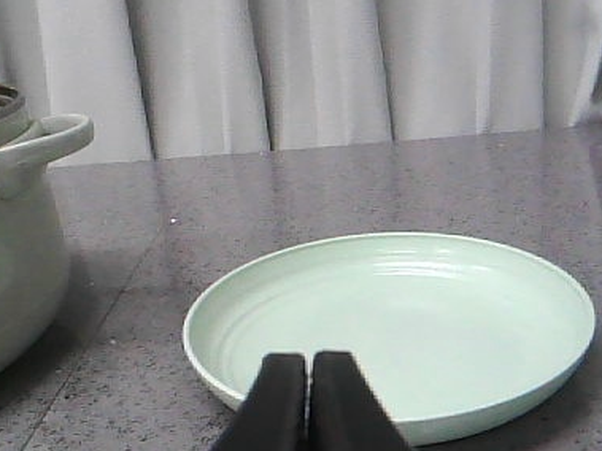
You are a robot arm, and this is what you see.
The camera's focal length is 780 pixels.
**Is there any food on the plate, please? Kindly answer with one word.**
No

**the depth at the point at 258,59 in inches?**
Around 31.5 in

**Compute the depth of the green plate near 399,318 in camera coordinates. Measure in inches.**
Around 16.7 in

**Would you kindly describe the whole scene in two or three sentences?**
An empty pale green plate sits on a dark, speckled surface, with the dark tips of a gripper in front of it. At the left edge is part of a greyish, pot-like container with a looped handle. A pale, pleated curtain hangs behind the surface.

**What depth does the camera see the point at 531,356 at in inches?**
Around 14.5 in

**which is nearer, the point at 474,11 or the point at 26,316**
The point at 26,316

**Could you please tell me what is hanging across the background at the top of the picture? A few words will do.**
A pale, pleated curtain

